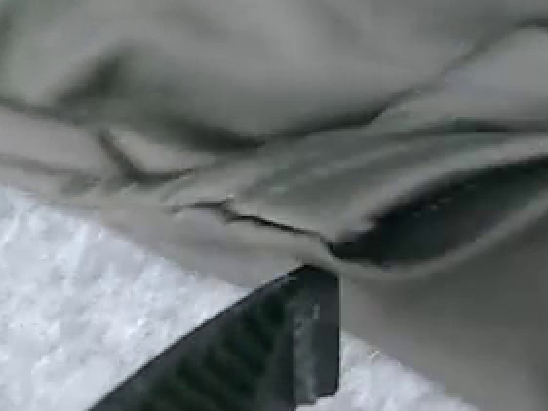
Tell me the distance from the viewpoint to the point at column 41, row 149. [inches] -> around 5.9 in
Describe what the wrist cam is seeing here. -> A grey-green piece of fabric with several folds fills most of the view, lying over a white, mottled surface. A dark gripper finger with a ribbed face comes in from the bottom edge, with its tip right by the edge of the fabric.
How far back from the point at column 223, row 43 is the point at column 117, row 234 along the optical axis in inches? -> around 1.0 in
What distance separates the point near column 420, row 197 from the camera in inches? -> around 5.8 in
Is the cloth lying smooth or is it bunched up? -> Bunched up, with folds
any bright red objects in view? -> No, nothing red.
Say the depth of the point at column 116, row 380. [inches] -> around 7.0 in
